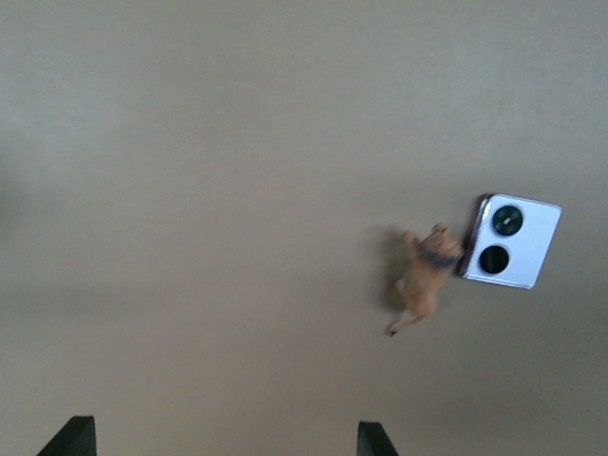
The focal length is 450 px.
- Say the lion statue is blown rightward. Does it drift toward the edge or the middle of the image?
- The edge
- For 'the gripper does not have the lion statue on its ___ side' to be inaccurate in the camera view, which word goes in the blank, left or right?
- Right
